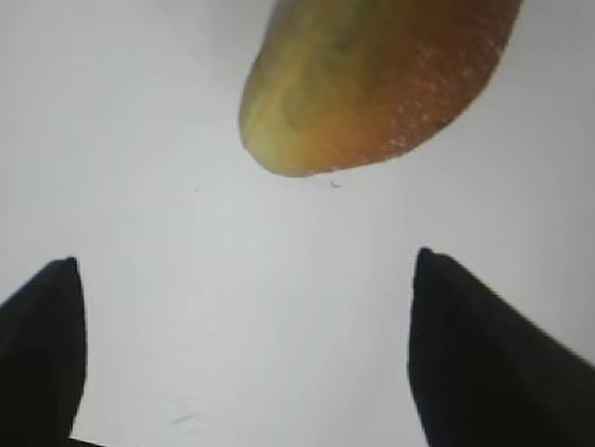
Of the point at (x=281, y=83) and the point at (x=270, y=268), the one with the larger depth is the point at (x=270, y=268).
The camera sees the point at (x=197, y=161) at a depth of 261 mm.
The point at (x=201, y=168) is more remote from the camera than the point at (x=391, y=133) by 79 mm.
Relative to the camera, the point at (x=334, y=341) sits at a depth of 284 mm.
